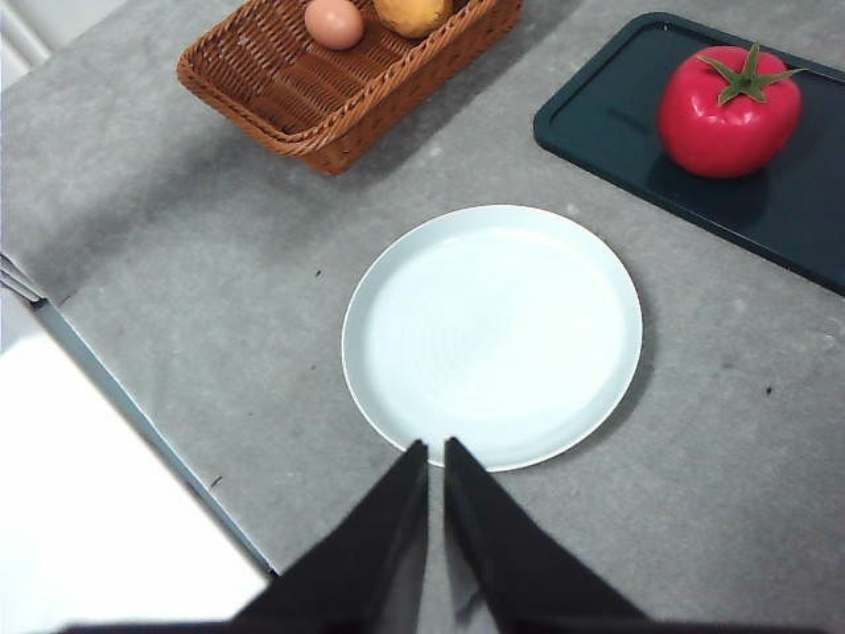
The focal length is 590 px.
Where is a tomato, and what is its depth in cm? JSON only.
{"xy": [729, 112], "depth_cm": 35.2}
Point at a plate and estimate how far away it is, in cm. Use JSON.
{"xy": [494, 322], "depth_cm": 38.4}
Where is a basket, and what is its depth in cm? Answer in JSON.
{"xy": [312, 102], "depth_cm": 52.1}
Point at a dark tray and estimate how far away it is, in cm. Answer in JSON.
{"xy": [782, 211], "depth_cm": 37.7}
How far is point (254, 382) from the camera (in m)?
0.405
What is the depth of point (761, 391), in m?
0.331
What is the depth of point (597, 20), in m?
0.508
